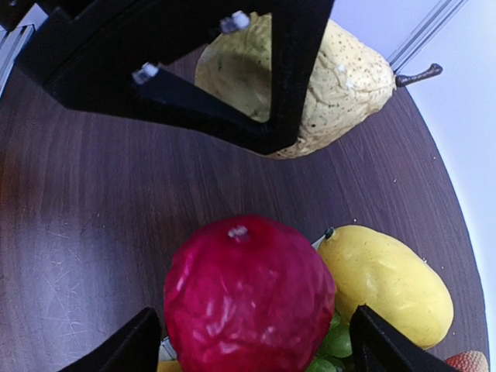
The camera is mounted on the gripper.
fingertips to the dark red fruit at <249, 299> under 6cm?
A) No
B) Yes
B) Yes
